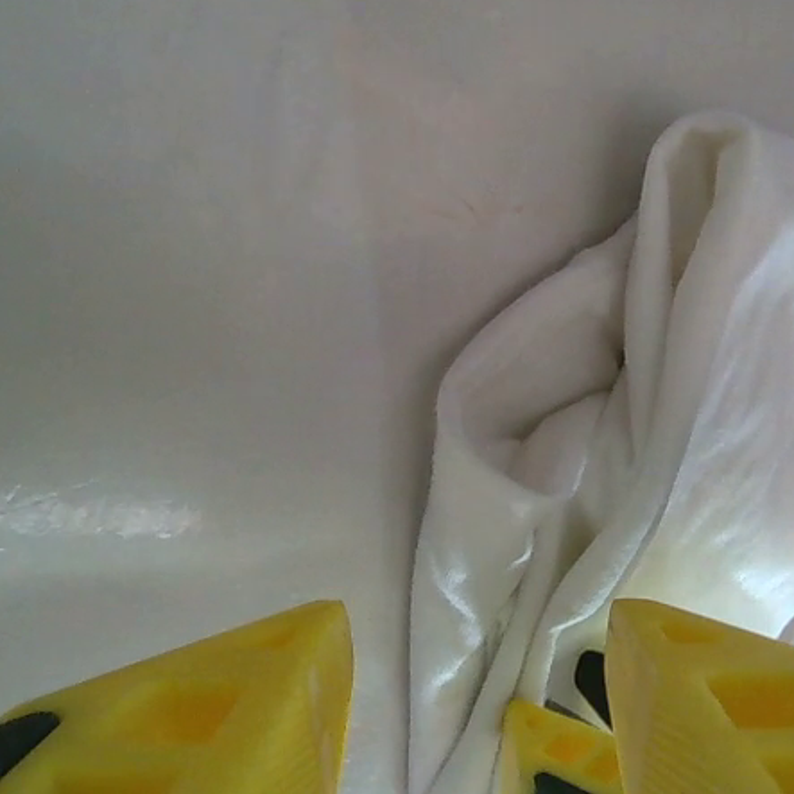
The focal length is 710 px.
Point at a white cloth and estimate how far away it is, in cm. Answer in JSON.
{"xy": [628, 438], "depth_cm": 17.1}
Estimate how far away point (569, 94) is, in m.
0.14
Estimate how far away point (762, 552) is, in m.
0.25
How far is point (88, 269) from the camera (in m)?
0.09
